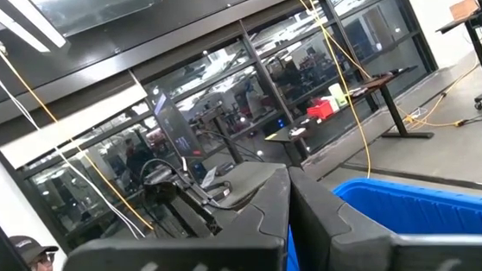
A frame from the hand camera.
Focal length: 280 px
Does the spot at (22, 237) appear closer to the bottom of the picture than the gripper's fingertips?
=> yes
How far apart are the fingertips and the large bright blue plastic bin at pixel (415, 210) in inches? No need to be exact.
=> 17
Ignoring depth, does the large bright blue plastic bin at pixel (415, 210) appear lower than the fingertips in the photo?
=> yes
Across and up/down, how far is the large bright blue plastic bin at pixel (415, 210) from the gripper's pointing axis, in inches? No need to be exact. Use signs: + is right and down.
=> (9, 9)
